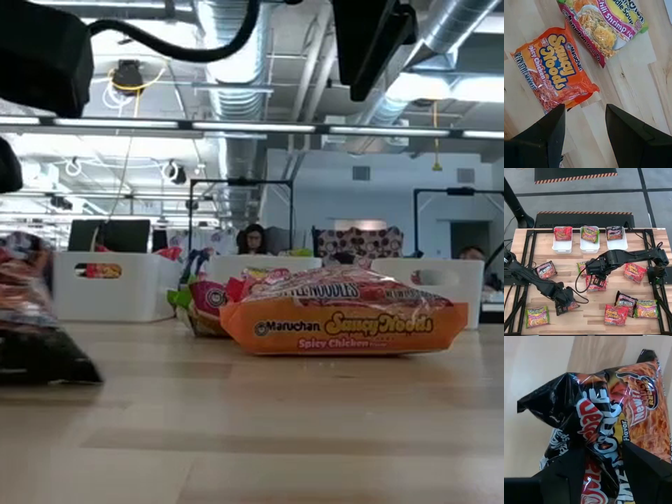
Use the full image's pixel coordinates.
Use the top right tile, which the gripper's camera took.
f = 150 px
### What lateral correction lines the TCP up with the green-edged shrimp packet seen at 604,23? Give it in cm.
Right by 4.0 centimetres.

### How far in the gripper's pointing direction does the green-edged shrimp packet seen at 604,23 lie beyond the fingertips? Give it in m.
0.165 metres.

